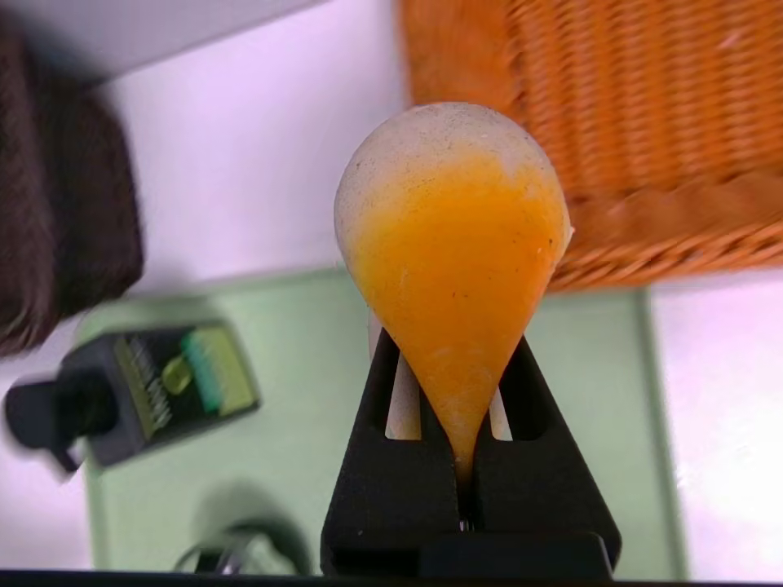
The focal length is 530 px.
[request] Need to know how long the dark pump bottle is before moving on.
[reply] approx. 12 centimeters
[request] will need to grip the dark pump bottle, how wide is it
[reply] approx. 6 centimeters
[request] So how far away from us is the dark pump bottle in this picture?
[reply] approx. 26 centimeters
